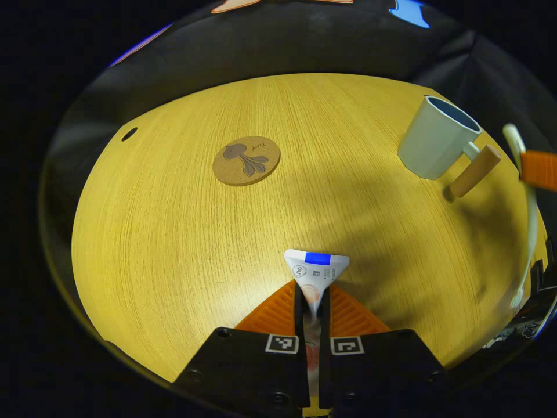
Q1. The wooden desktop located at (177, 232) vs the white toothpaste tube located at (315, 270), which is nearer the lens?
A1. white toothpaste tube

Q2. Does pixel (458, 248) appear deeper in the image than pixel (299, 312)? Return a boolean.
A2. True

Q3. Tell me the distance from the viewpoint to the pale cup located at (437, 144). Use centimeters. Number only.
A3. 13.2

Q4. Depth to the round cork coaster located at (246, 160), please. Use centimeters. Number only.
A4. 22.0

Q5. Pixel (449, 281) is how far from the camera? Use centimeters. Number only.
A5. 11.8

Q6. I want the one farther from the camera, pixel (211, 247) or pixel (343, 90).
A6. pixel (343, 90)

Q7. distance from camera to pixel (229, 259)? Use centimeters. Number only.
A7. 16.5

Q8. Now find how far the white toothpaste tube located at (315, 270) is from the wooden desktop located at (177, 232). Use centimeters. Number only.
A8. 15.5

